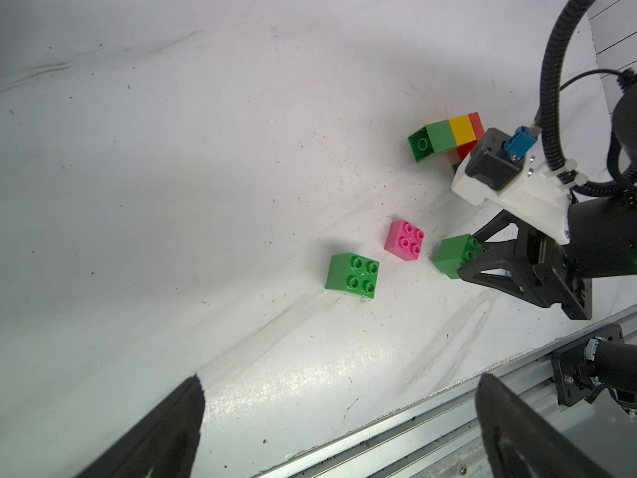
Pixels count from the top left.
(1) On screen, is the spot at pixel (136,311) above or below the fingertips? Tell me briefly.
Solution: In the frame, the spot at pixel (136,311) is above the fingertips.
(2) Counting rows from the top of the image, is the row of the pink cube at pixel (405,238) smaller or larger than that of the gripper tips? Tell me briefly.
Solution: The row number is smaller for the pink cube at pixel (405,238).
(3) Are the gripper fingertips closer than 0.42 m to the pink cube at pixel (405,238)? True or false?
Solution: True
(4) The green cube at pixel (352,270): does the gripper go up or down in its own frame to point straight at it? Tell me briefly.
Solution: Shift down.
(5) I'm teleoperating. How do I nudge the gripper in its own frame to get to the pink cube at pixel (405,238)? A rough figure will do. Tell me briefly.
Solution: Move 0.08 m right, 0.05 m down and 0.19 m forward.
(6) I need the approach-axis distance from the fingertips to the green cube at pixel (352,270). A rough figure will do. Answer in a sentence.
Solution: Along the tool axis, the green cube at pixel (352,270) sits beyond the tool tip by 0.14 m.
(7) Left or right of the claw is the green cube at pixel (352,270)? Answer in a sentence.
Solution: The green cube at pixel (352,270) is positioned to the gripper's right.
